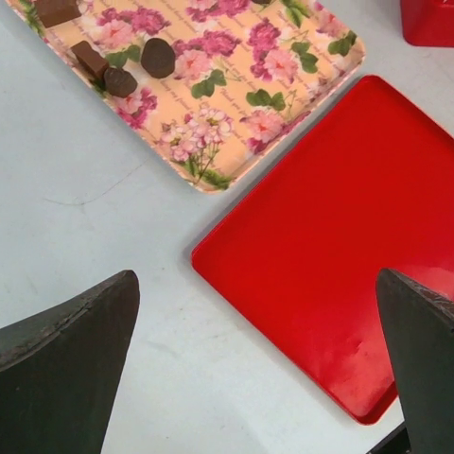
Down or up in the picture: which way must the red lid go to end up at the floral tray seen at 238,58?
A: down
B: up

B

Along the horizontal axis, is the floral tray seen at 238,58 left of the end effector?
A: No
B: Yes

B

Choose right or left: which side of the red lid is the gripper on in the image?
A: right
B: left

B

